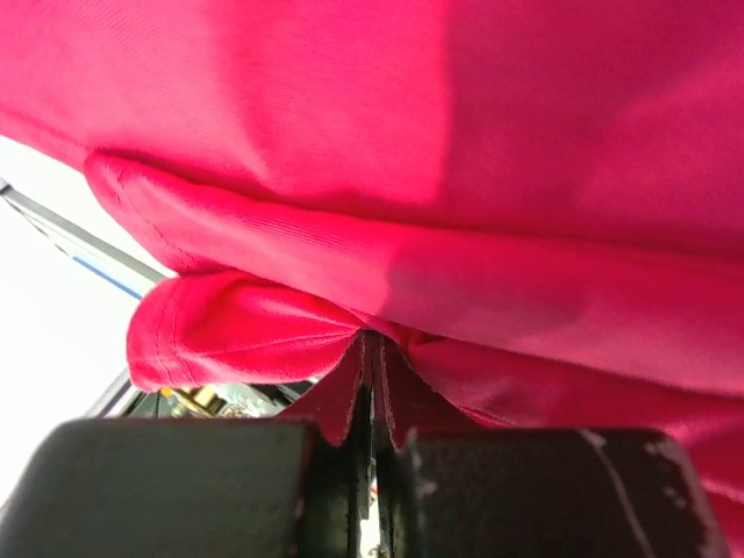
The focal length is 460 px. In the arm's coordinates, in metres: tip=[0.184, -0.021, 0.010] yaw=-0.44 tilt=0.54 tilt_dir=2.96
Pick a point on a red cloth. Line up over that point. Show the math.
Red cloth: at (502, 179)
Spot straight below the gripper: (382, 323)
Gap right in the image ≈ 0.023 m
Gap up in the image ≈ 0.073 m
Image right, in the arm's axes = (cos(yaw), sin(yaw)) = (cos(-0.44), sin(-0.44)) = (0.905, -0.426)
Image up, in the arm's axes = (-sin(yaw), cos(yaw)) = (0.426, 0.905)
Move = gap right × image right + gap up × image up = 0.023 × (0.905, -0.426) + 0.073 × (0.426, 0.905) = (0.052, 0.056) m
Goal = tip + move = (0.184, -0.021) + (0.052, 0.056) = (0.236, 0.035) m
Length of the move = √(0.052² + 0.056²) = 0.076 m
Lined up to begin with (within 0.02 m)? 0.076 ≥ 0.02, so no
